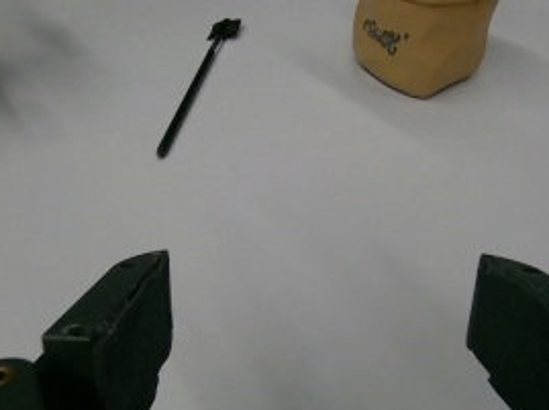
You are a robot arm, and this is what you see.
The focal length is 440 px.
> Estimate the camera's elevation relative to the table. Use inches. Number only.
6.7
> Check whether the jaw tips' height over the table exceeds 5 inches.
Nope.
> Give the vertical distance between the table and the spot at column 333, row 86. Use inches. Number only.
0.0
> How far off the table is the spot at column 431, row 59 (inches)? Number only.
0.9
